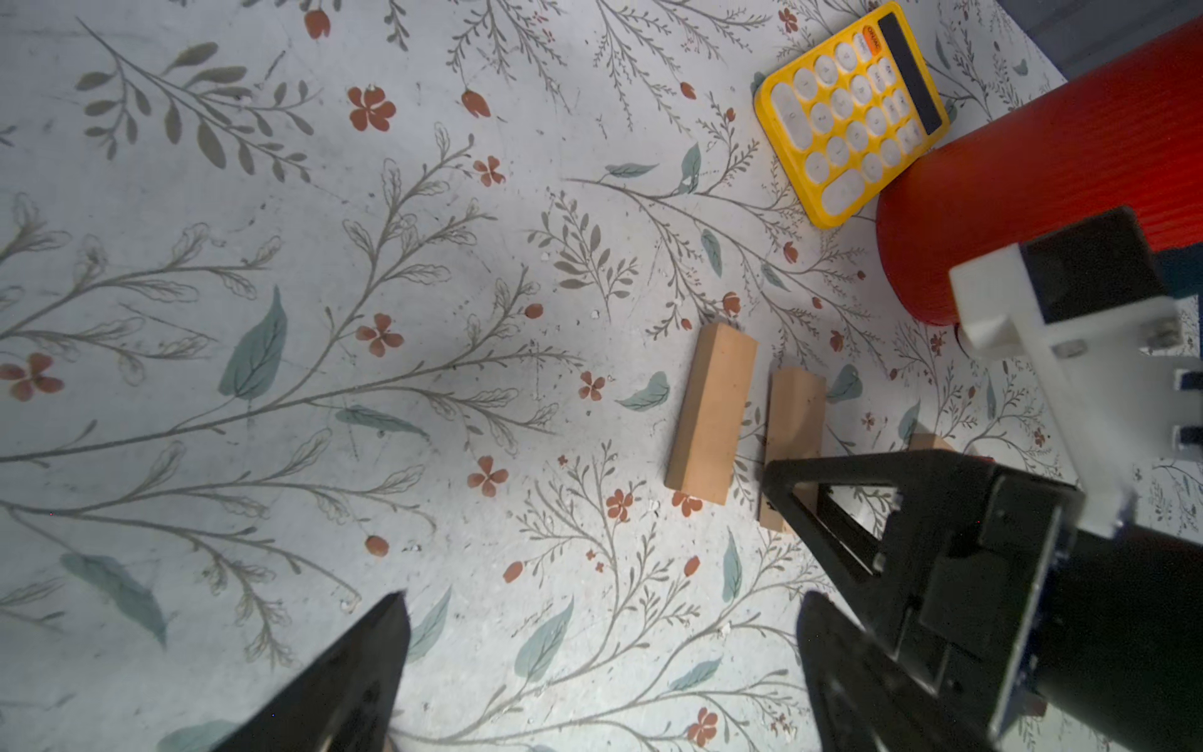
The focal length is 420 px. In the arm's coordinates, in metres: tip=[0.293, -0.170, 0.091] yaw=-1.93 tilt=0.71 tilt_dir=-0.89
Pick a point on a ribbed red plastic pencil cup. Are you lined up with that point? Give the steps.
Ribbed red plastic pencil cup: pixel (1100, 147)
Spot straight below the gripper: (517, 541)
Offset right in the image: about 0.227 m
Offset up in the image: about 0.153 m
Image right, in the arm's axes = (cos(yaw), sin(yaw)) = (cos(-1.93), sin(-1.93)) = (-0.352, -0.936)
Image up, in the arm's axes = (-sin(yaw), cos(yaw)) = (0.936, -0.352)
Move = offset right * image right + offset up * image up = 0.227 * (-0.352, -0.936) + 0.153 * (0.936, -0.352) = (0.063, -0.266) m
New position = tip + move = (0.293, -0.170) + (0.063, -0.266) = (0.356, -0.436) m
Length of the move = sqrt(0.063^2 + (-0.266)^2) = 0.273 m
Lined up (within 0.02 m)? 0.273 >= 0.02, so no
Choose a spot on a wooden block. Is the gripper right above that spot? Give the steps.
Wooden block: pixel (724, 356)
Spot straight below the gripper: (517, 541)
Offset right in the image: about 0.091 m
Offset up in the image: about 0.073 m
Image right, in the arm's axes = (cos(yaw), sin(yaw)) = (cos(-1.93), sin(-1.93)) = (-0.352, -0.936)
Image up, in the arm's axes = (-sin(yaw), cos(yaw)) = (0.936, -0.352)
Move = offset right * image right + offset up * image up = 0.091 * (-0.352, -0.936) + 0.073 * (0.936, -0.352) = (0.036, -0.111) m
New position = tip + move = (0.293, -0.170) + (0.036, -0.111) = (0.329, -0.281) m
Length of the move = sqrt(0.036^2 + (-0.111)^2) = 0.117 m
Lined up (within 0.02 m)? 0.117 >= 0.02, so no
